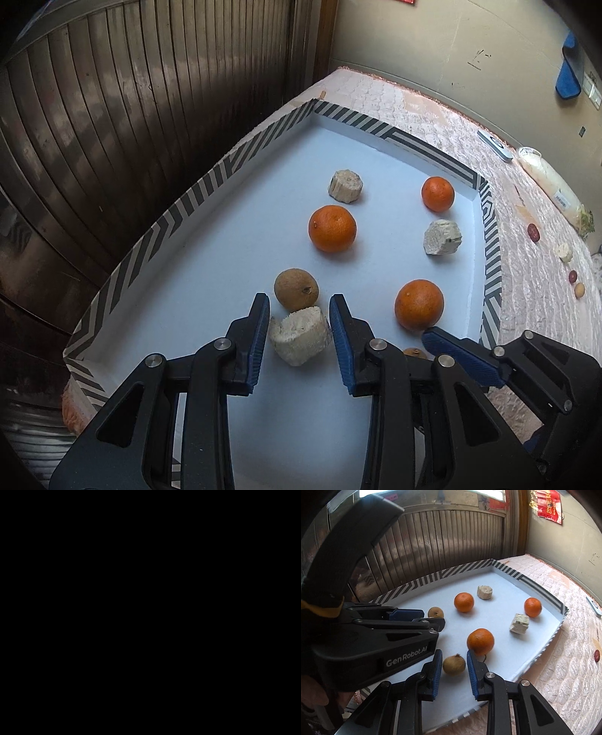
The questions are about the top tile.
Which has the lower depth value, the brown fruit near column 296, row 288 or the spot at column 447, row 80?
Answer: The brown fruit near column 296, row 288.
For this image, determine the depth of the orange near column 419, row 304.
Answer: 11.6 centimeters.
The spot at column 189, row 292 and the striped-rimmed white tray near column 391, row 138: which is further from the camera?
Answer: The striped-rimmed white tray near column 391, row 138.
